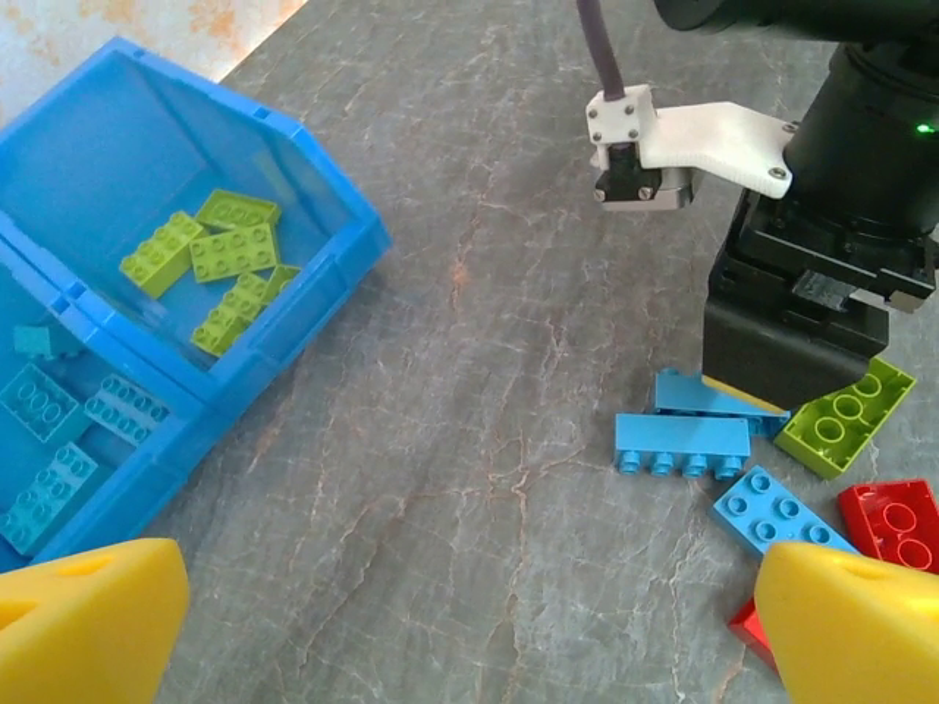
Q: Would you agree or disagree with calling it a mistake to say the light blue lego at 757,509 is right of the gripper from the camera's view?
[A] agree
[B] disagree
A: B
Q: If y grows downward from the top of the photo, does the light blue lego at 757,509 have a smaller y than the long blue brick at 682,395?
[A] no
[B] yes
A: A
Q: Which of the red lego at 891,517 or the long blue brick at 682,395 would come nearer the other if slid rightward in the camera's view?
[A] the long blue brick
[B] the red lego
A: A
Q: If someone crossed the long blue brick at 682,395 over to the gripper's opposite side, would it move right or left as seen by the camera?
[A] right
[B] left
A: B
